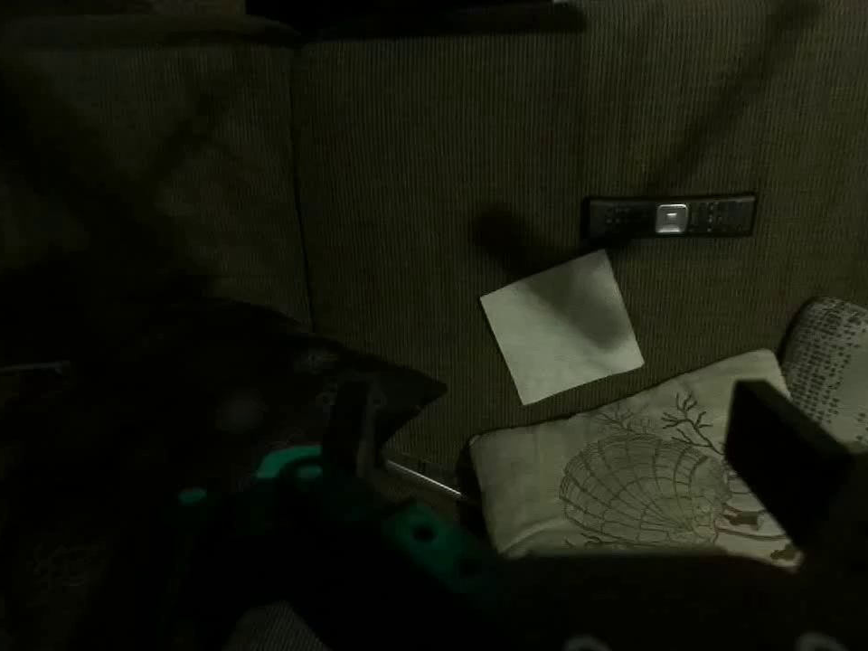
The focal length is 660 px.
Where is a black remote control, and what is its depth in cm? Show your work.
Pixel: (695, 215)
Edges: (582, 219), (753, 216)
Size in the image = √((753 − 582)² + (219 − 216)²) = 171 px
Actual size ≈ 19.0 cm
Depth = focal length × actual size ÷ size in the image = 660 × 19.0 ÷ 171 = 73.3 cm
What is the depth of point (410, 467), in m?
0.929
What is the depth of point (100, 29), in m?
0.841
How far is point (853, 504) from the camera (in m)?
0.099
